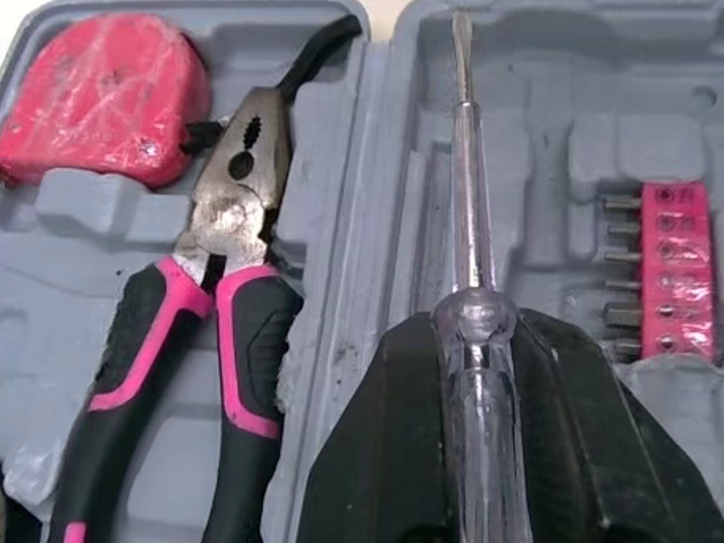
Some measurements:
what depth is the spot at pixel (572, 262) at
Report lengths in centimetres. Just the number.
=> 15.9
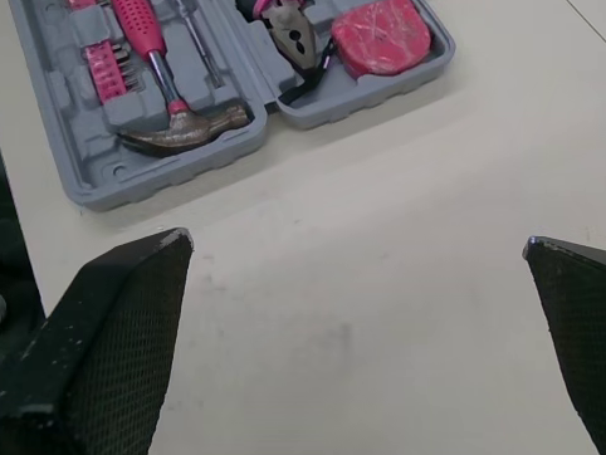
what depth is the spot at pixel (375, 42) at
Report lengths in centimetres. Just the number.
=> 30.3
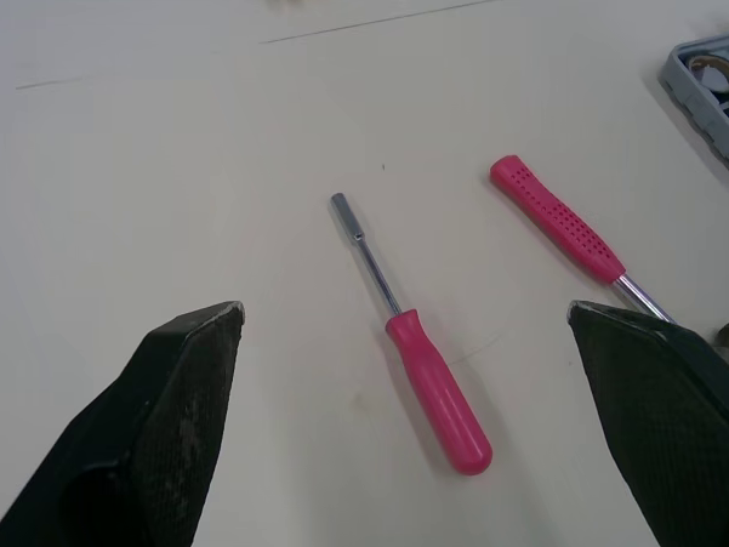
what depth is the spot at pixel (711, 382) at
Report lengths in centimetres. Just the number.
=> 6.4
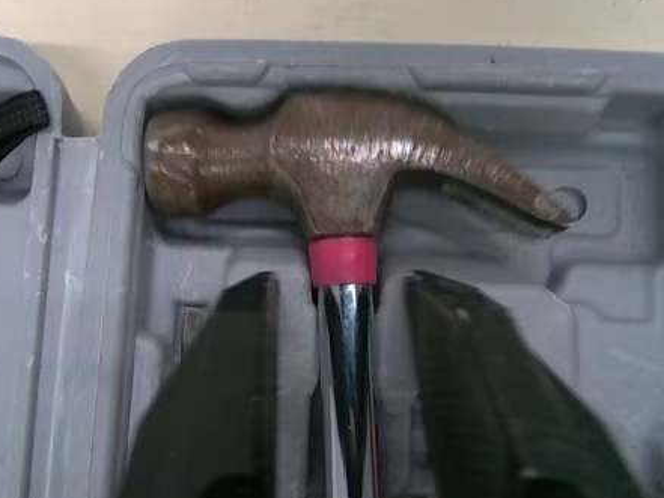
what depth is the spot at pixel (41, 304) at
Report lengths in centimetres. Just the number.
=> 10.7
